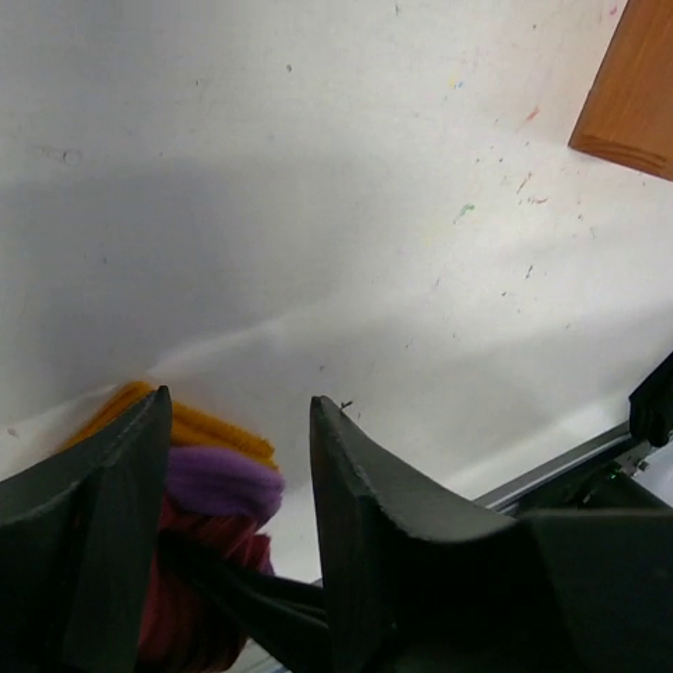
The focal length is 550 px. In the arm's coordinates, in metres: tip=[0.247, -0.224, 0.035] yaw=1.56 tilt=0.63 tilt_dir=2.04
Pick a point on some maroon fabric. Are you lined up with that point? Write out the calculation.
Maroon fabric: at (187, 637)
Where the gripper would land if lowered straight down: (191, 351)
Error right in the picture ≈ -0.029 m
Error up in the picture ≈ -0.067 m
Picture right, in the arm's axes = (cos(yaw), sin(yaw)) = (cos(1.56), sin(1.56)) = (0.011, 1.000)
Picture up, in the arm's axes = (-sin(yaw), cos(yaw)) = (-1.000, 0.011)
Move = error right · picture right + error up · picture up = -0.029 · (0.011, 1.000) + (-0.067) · (-1.000, 0.011) = (0.067, -0.030) m
New position = tip + move = (0.247, -0.224) + (0.067, -0.030) = (0.314, -0.254) m
Length of the move = √(0.067² + (-0.030)²) = 0.073 m
Lined up (within 0.02 m)? 0.073 ≥ 0.02, so no
